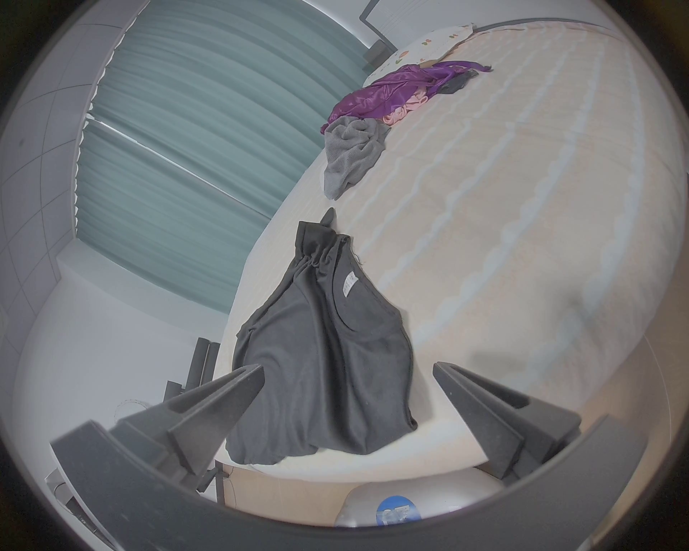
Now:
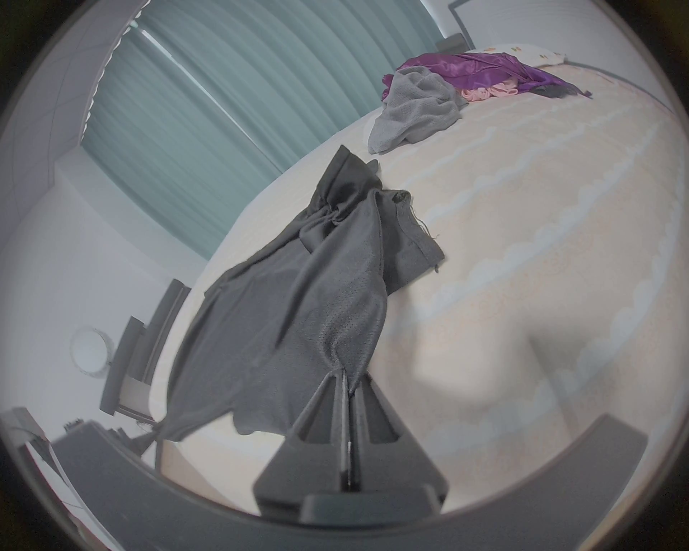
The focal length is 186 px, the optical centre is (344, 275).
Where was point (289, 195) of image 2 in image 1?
[281, 244]
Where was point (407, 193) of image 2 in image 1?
[348, 236]
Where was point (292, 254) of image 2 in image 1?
[296, 292]
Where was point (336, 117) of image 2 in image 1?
[298, 154]
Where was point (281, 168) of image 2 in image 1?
[268, 214]
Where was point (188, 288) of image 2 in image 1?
[216, 343]
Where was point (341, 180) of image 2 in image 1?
[306, 241]
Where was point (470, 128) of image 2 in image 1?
[388, 161]
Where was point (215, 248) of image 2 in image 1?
[229, 300]
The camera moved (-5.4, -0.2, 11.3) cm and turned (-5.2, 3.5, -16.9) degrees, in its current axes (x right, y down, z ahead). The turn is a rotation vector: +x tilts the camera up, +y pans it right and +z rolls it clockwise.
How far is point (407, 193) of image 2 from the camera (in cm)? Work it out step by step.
In image 1: (348, 236)
Lens distortion: too large to triangulate
Estimated depth ≈ 17.7 cm
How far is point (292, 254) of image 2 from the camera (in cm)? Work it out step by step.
In image 1: (296, 292)
Lens distortion: small
With the camera's turn undone = (296, 292) rotated by (5.2, -3.5, 16.9) degrees = (283, 259)
Parallax in x = 283 − 292 = -9 px, too small to triangulate
Estimated depth ≈ 25.0 cm
